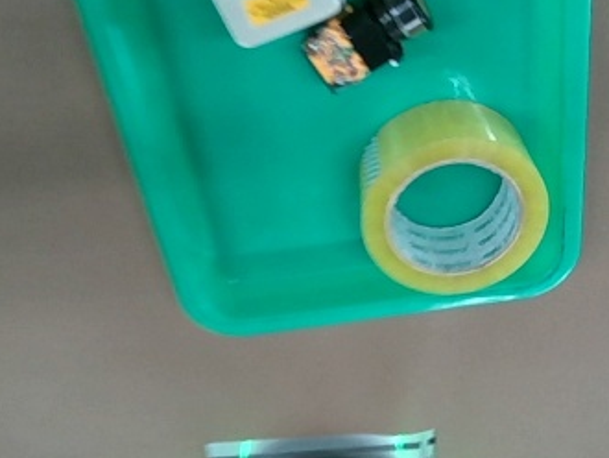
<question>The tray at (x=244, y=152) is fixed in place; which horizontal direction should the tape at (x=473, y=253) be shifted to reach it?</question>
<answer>left</answer>
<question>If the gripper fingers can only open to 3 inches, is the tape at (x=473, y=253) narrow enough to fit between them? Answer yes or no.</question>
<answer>no</answer>
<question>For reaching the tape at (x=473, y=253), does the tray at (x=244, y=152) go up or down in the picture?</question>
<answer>down</answer>
